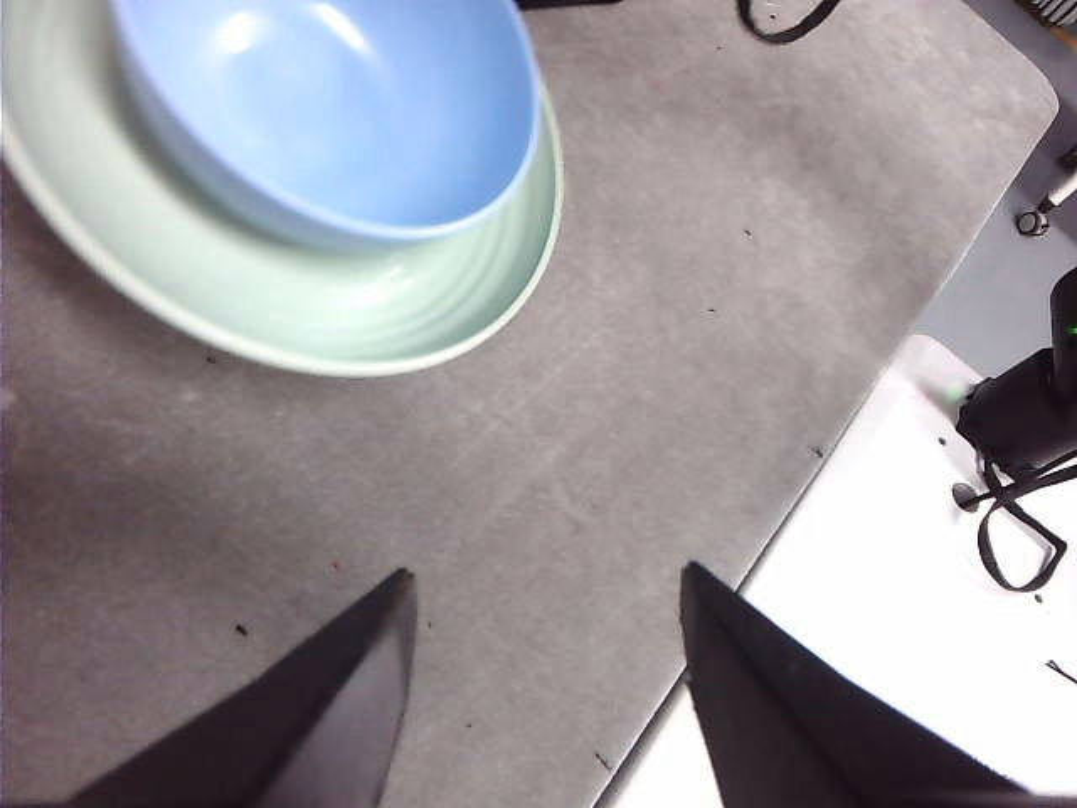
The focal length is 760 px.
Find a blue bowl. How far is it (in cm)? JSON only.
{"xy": [342, 122], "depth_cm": 33.2}
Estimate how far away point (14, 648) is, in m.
0.272
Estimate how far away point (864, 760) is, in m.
0.070
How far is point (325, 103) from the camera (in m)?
0.328
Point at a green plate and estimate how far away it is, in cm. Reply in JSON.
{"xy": [379, 312], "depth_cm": 34.1}
